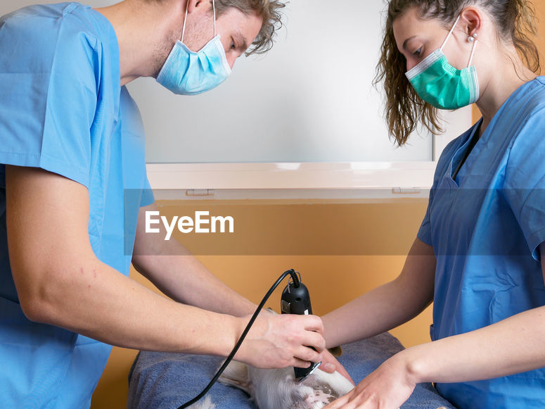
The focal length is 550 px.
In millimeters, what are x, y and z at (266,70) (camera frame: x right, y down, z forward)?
(-20, -441, 1839)

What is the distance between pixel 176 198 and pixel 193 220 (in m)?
0.09

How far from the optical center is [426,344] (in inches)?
35.6

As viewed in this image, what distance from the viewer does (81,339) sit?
3.05 ft

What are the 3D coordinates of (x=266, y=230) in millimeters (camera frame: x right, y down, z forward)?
(-22, 86, 1806)

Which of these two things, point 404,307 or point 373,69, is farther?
point 373,69

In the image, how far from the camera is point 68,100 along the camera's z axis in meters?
0.77

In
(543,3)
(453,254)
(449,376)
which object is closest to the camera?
(449,376)

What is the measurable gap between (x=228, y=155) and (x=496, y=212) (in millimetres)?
1025

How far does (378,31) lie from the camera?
6.08 ft

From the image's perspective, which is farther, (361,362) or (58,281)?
(361,362)

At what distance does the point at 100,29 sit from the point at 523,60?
2.89ft

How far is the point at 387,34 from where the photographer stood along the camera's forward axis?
4.43 ft

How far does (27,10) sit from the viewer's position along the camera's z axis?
0.87m

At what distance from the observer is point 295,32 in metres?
1.83

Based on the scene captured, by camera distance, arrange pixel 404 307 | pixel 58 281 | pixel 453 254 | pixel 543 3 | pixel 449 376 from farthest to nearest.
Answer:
pixel 543 3, pixel 404 307, pixel 453 254, pixel 449 376, pixel 58 281

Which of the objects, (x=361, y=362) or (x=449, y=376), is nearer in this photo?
(x=449, y=376)

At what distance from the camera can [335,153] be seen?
185 cm

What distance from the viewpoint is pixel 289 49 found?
1835mm

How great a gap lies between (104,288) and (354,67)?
1340mm

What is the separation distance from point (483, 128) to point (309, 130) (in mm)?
741

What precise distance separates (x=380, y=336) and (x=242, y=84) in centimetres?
91

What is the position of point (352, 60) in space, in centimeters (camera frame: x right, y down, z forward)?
(27, -48, 186)
